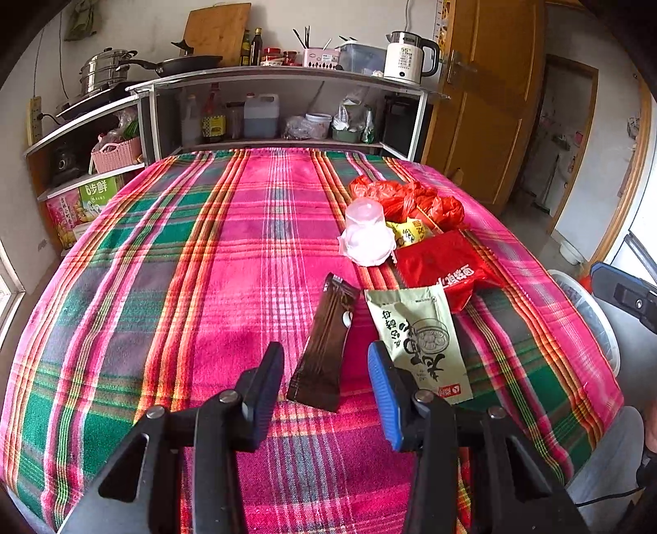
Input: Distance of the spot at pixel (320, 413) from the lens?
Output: 11.3 cm.
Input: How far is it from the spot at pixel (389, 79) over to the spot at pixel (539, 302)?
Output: 87.0 cm.
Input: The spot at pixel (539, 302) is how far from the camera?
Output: 19.1 cm.
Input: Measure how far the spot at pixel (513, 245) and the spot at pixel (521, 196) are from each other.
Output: 305.5 cm.
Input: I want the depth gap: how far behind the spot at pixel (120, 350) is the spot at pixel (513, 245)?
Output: 15.8 cm.
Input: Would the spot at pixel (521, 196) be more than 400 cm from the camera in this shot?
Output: No.
